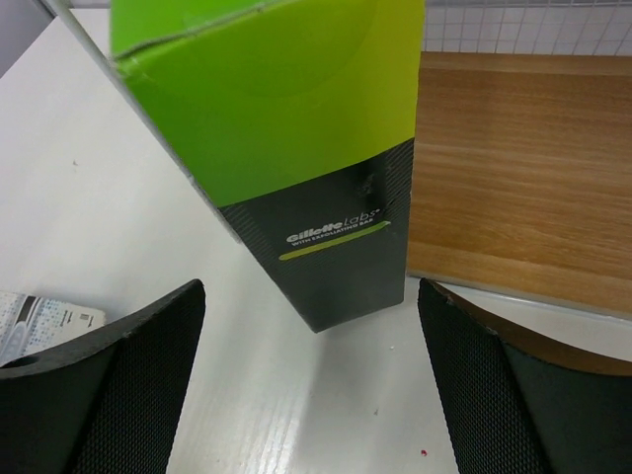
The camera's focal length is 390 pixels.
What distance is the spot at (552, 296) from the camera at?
I'd say 203 millimeters.
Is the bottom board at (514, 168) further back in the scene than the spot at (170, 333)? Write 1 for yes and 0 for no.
1
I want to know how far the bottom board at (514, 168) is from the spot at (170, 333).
roughly 224 millimeters
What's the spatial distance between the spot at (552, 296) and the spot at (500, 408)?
Approximately 144 millimeters.
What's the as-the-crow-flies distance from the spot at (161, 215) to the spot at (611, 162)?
Looks like 309 millimeters.
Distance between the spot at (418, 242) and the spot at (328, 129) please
Best guess: 158 millimeters.
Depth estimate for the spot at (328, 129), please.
Looks like 88 millimeters.
